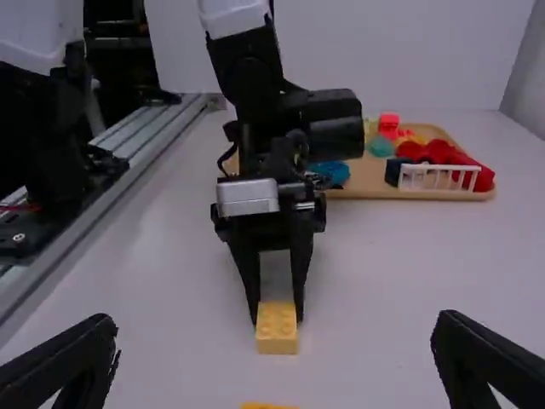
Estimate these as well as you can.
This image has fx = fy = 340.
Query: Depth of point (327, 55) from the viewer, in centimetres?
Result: 72.2cm
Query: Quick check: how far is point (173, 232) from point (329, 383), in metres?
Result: 0.245m
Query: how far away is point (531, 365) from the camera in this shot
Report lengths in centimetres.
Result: 6.1cm
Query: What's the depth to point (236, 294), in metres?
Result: 0.315m
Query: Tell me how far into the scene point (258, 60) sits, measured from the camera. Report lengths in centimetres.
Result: 27.2cm
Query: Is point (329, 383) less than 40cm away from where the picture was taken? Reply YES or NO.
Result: YES
